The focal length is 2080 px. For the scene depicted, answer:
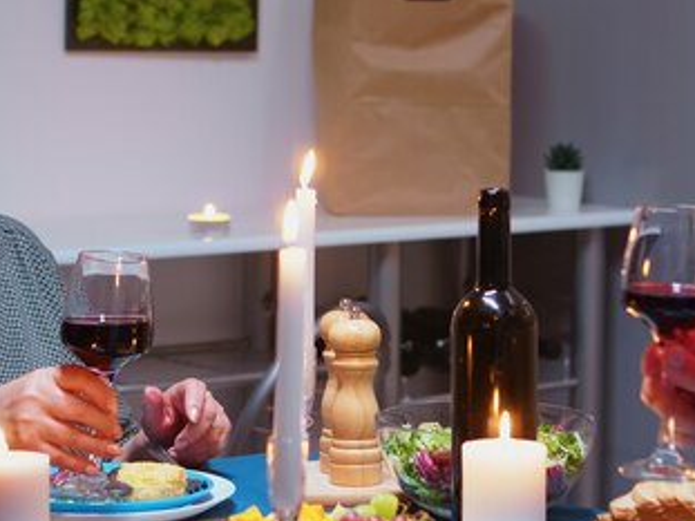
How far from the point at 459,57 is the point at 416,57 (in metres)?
0.09

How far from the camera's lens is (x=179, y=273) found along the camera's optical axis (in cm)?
407

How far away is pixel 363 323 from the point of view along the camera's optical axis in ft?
6.95

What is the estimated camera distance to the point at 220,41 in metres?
4.06

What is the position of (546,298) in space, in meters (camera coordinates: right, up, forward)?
(0.41, -0.08, 4.33)

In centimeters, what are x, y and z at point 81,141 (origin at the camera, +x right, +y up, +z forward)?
(-50, 22, 394)

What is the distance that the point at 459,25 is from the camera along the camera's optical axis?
401cm

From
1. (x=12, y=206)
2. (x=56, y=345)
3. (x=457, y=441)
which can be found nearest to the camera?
(x=457, y=441)

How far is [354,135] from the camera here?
3966 mm

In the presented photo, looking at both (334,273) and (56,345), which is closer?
(56,345)

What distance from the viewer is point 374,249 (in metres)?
3.90

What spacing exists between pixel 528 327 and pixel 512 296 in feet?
0.11

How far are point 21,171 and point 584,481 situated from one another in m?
1.29

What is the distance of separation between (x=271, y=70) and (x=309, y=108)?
121mm

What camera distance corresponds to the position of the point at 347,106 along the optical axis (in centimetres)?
395

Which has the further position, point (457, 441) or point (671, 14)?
point (671, 14)

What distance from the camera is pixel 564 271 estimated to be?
4.29 metres

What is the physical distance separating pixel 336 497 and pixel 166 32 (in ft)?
6.68

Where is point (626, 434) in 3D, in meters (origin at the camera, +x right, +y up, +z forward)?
(0.57, -0.36, 4.29)

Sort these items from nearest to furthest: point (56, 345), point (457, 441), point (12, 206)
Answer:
1. point (457, 441)
2. point (56, 345)
3. point (12, 206)

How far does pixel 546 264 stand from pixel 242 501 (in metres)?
2.22

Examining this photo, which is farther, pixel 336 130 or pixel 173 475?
pixel 336 130

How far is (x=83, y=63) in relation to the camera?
3928mm
